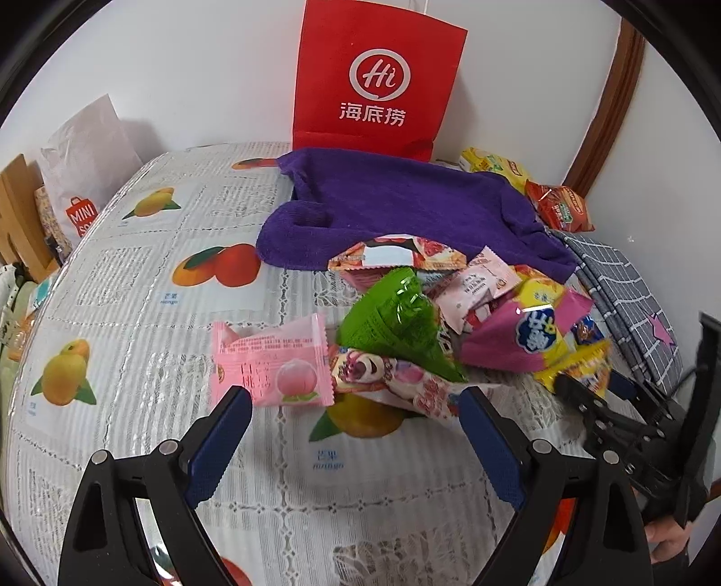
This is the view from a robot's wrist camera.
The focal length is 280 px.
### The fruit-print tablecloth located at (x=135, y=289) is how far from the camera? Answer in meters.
0.187

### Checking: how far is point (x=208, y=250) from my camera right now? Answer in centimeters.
22.7

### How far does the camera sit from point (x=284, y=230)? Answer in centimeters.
20.6

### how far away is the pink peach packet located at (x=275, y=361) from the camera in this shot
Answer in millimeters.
149

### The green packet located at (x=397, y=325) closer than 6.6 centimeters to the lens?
no

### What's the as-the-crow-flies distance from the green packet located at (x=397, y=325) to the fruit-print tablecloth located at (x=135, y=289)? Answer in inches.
8.7

